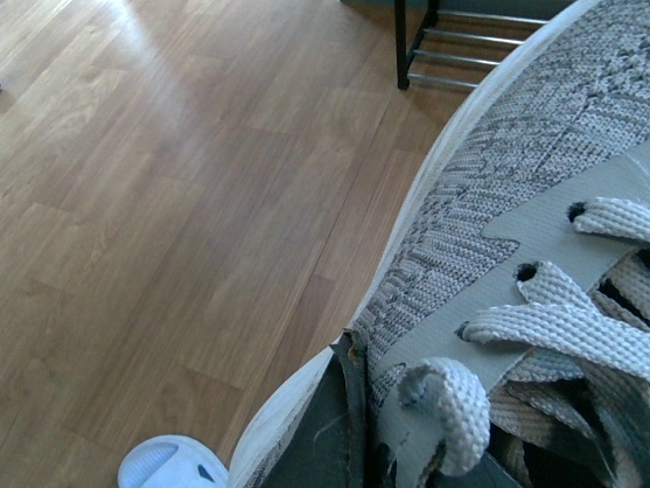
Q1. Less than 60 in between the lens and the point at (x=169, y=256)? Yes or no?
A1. Yes

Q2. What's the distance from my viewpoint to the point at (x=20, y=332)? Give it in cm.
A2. 67.8

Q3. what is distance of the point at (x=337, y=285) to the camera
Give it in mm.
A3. 632

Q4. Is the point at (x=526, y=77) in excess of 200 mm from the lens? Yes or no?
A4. No

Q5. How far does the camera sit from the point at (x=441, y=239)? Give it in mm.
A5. 92

